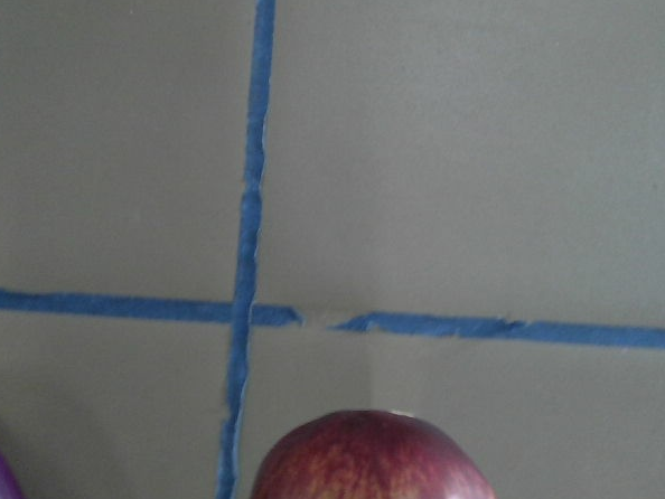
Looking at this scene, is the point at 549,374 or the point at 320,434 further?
the point at 549,374

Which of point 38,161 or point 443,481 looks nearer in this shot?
point 443,481

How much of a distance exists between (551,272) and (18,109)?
275 mm

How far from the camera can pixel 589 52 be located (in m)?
0.278

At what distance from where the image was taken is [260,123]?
25.9cm

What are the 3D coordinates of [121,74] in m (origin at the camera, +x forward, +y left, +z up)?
(0.259, 0.106, 0.088)

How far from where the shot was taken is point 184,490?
231 mm

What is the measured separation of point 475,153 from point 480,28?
0.070m

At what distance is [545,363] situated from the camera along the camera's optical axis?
9.85 inches

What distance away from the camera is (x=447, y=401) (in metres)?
0.244

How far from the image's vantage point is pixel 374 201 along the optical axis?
0.257 meters

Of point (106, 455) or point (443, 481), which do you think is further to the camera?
point (106, 455)

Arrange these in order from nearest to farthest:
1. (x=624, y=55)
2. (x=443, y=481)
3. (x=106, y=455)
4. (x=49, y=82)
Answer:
(x=443, y=481) → (x=106, y=455) → (x=49, y=82) → (x=624, y=55)

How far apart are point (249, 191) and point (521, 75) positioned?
15.5 cm

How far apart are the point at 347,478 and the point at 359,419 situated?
22 millimetres

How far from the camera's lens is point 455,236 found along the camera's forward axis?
0.257m

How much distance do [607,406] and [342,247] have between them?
0.149m

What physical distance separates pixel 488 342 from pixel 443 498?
0.114 metres

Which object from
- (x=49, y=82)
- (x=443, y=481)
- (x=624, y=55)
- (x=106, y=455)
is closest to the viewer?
(x=443, y=481)

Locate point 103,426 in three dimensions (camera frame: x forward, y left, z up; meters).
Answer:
(0.233, 0.104, -0.080)

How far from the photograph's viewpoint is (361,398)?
9.51 inches

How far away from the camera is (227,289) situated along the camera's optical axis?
0.807 ft

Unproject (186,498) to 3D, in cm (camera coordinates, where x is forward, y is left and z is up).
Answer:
(23.0, 6.5, -11.2)
